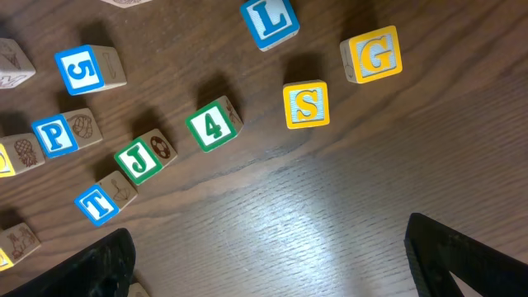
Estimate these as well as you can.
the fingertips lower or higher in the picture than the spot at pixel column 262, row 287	higher
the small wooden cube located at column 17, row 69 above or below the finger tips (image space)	above
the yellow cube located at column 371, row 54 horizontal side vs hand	right
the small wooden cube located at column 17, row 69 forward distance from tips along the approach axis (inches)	5.6
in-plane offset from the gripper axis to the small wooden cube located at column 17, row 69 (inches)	left by 7.6, up by 1.6
